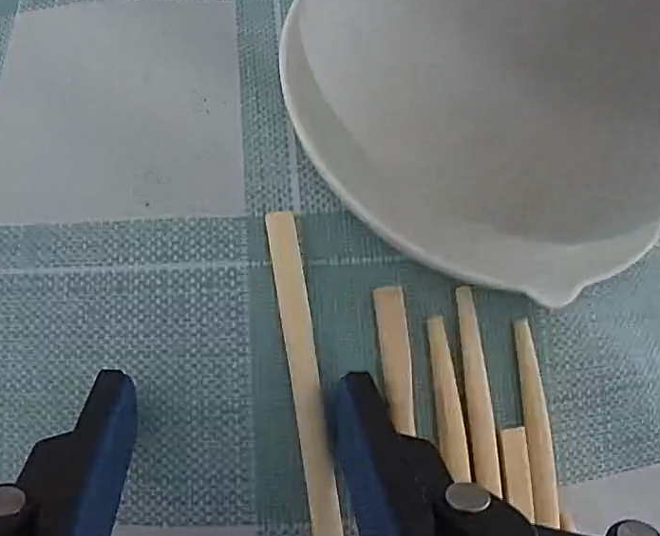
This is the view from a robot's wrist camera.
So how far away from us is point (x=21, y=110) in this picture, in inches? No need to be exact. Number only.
5
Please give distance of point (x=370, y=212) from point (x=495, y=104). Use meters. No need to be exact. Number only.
0.05
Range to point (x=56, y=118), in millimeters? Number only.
140
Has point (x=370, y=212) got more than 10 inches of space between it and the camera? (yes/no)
No
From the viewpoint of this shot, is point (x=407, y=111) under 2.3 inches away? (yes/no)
No
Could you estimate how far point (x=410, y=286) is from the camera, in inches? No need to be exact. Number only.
5
